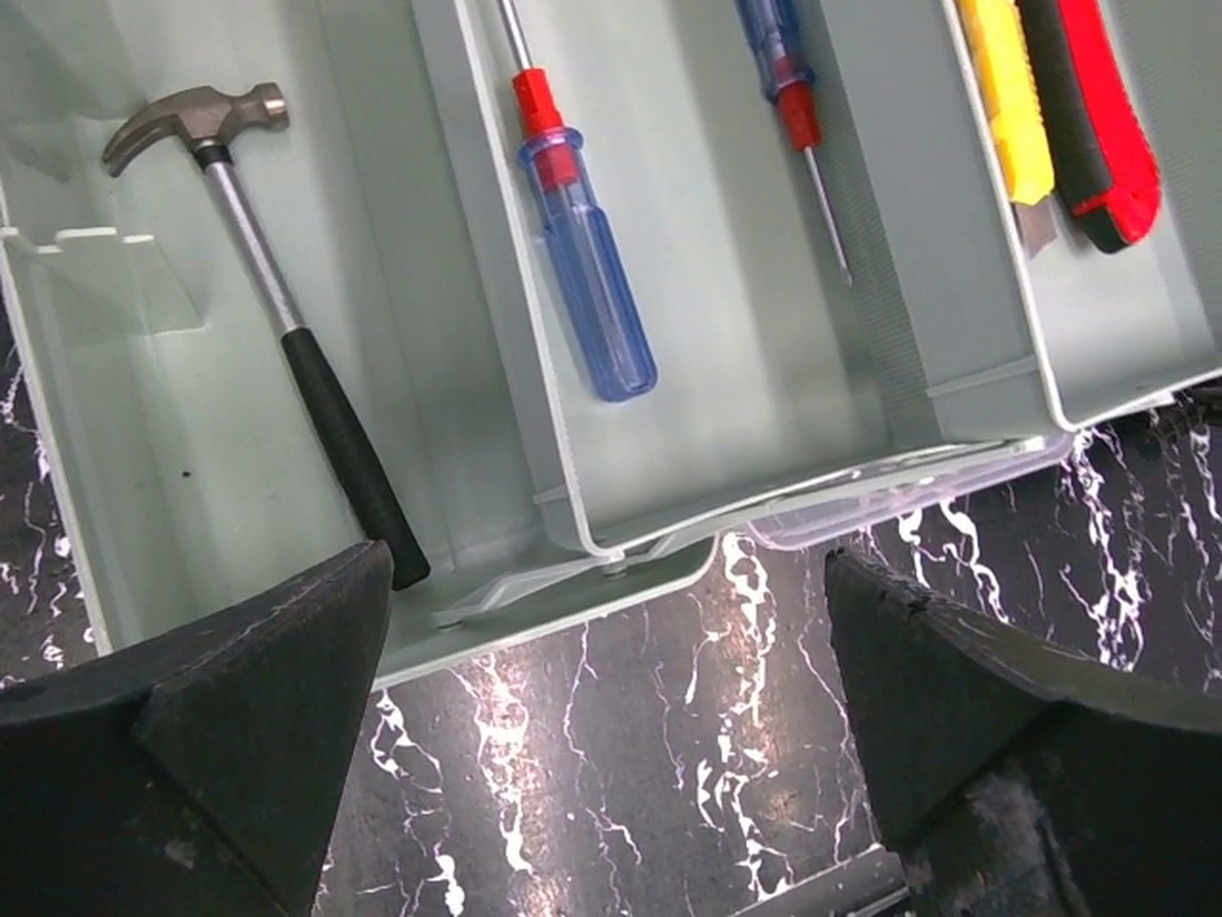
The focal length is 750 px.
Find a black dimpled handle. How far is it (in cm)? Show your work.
Position in the image: (346, 444)
Edge pixels: (290, 333), (414, 581)
Span in pixels = sqrt((414 - 290)^2 + (581 - 333)^2) = 277 px
True span: about 12.6 cm
Depth = focal length * true span / span in pixels = 750 * 12.6 / 277 = 34.1 cm
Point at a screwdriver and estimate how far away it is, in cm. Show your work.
Position in the image: (587, 266)
Edge pixels: (538, 208), (593, 191)
Span in pixels = sqrt((593 - 538)^2 + (208 - 191)^2) = 58 px
True span: about 2.0 cm
Depth = focal length * true span / span in pixels = 750 * 2.0 / 58 = 25.9 cm
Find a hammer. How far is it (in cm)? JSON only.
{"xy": [201, 115], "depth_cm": 32.9}
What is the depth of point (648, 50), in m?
0.296
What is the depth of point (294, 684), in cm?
10.4
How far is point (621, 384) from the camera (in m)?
0.261
